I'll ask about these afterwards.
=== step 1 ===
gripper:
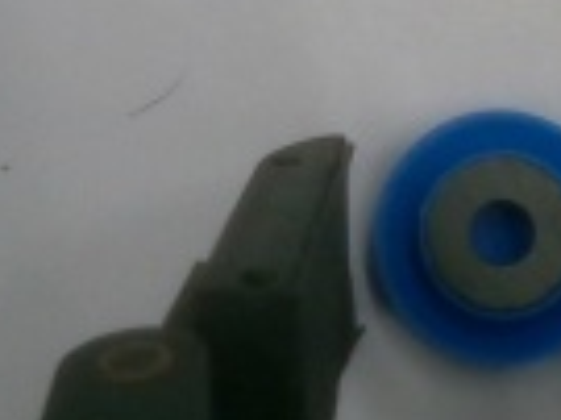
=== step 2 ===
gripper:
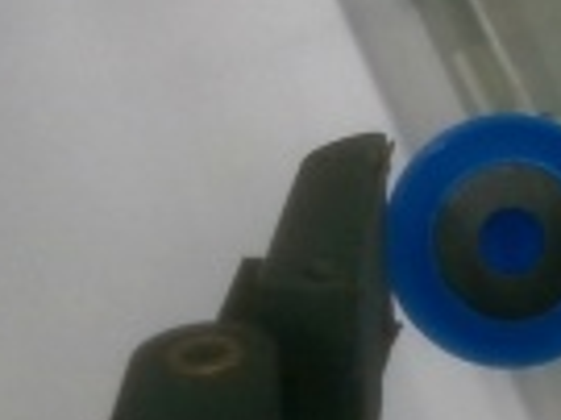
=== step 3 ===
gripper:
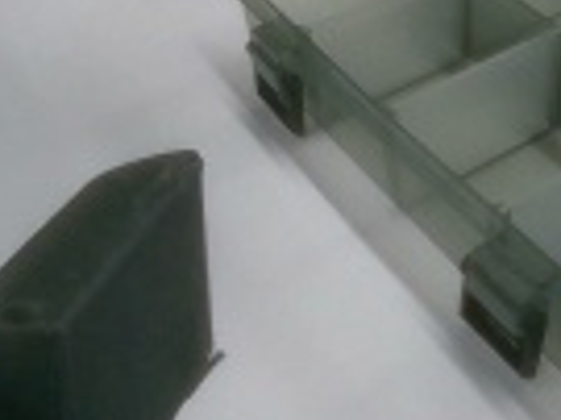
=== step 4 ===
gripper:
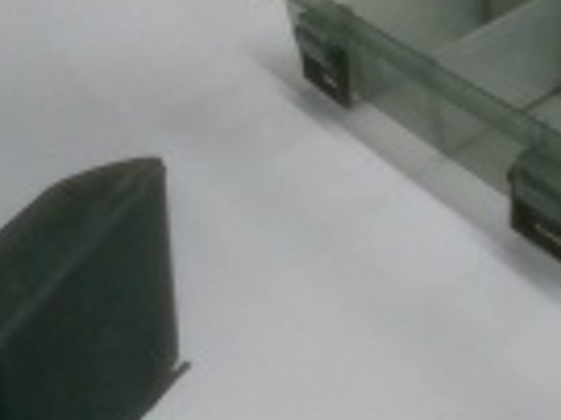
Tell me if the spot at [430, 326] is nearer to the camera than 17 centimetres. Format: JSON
{"answer": false}
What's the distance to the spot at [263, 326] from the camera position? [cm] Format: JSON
{"answer_cm": 26.5}
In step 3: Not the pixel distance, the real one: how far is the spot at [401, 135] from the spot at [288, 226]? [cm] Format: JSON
{"answer_cm": 5.3}
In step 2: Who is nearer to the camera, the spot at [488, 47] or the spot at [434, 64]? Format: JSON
{"answer": "spot at [488, 47]"}
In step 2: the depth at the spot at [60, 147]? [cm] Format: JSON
{"answer_cm": 18.9}
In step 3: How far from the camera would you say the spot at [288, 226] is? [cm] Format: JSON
{"answer_cm": 27.7}
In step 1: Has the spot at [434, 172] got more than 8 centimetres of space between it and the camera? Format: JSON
{"answer": true}
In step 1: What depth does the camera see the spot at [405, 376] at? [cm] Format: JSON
{"answer_cm": 11.0}
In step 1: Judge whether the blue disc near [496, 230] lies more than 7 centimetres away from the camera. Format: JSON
{"answer": true}
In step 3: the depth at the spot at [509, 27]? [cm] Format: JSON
{"answer_cm": 28.7}
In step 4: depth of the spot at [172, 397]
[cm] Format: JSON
{"answer_cm": 25.3}
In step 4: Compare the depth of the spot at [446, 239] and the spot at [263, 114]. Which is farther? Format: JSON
{"answer": "spot at [263, 114]"}
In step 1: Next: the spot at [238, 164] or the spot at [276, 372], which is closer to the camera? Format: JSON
{"answer": "spot at [276, 372]"}
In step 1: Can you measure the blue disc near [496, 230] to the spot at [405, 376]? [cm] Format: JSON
{"answer_cm": 2.1}
